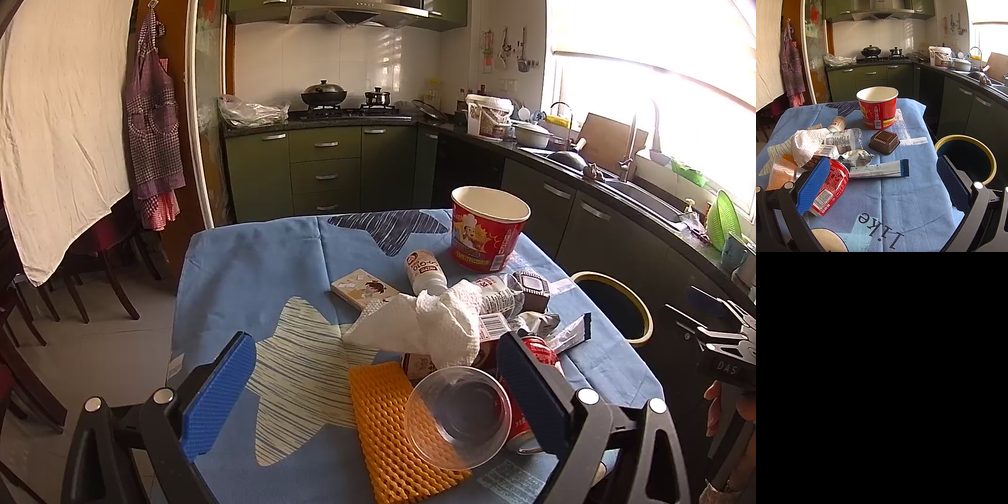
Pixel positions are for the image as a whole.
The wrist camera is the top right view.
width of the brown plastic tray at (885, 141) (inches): 2.8
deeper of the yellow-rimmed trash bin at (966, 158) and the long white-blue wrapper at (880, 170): yellow-rimmed trash bin
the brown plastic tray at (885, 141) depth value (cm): 32.3
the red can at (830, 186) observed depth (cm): 19.4
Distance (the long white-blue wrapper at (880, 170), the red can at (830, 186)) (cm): 10.3
